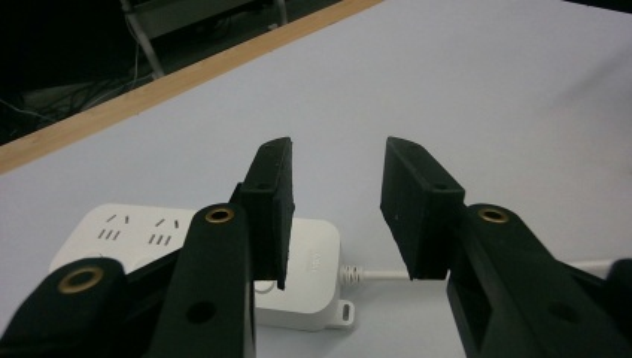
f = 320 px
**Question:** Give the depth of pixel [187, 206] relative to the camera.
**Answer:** 29.5 cm

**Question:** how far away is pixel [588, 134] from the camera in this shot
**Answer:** 30.8 cm

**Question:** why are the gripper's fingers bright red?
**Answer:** they aren't red, the gripper's fingers are black.

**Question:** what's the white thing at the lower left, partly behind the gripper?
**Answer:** it's a power strip with outlets and a cord.

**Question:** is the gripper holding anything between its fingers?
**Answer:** no, the gap between its fingers is empty.

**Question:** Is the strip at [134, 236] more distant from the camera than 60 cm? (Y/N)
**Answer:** N

